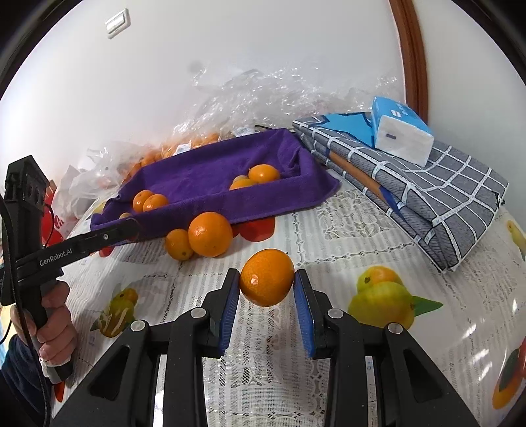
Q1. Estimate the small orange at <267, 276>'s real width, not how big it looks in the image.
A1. 3 centimetres

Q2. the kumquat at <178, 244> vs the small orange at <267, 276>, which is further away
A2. the kumquat

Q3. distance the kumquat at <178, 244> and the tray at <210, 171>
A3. 20 centimetres

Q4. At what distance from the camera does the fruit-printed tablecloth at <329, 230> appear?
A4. 19 centimetres

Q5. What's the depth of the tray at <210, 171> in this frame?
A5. 35 centimetres

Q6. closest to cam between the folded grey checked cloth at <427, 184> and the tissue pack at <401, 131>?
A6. the folded grey checked cloth

